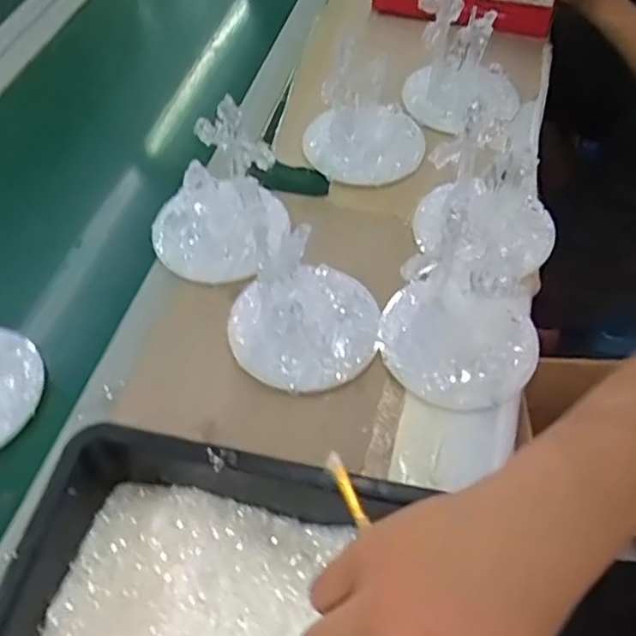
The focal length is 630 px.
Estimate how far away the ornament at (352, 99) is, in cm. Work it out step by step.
Edge pixels: (350, 36), (350, 185)
True span ≈ 15.2 cm
Span in the image = 185 - 36 = 149 px
Distance from the camera = focal length · true span / span in the image = 630 · 15.2 / 149 = 64.3 cm
